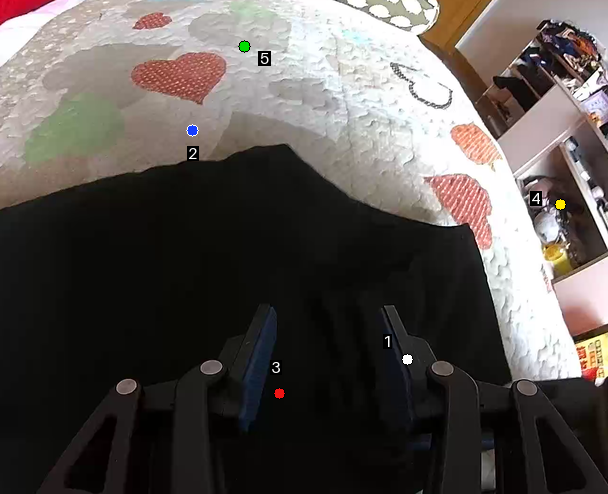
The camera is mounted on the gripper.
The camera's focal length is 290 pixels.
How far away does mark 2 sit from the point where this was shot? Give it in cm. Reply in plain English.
I'd say 19.6 cm.
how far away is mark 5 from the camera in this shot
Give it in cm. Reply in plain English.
About 26.5 cm from the camera.
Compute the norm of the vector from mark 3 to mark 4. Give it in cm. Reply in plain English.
166.4 cm or so.
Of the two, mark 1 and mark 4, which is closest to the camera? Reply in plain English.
Mark 1 is closer.
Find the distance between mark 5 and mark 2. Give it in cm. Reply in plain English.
About 15.1 cm apart.
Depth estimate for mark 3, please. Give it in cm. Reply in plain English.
About 12.9 cm from the camera.
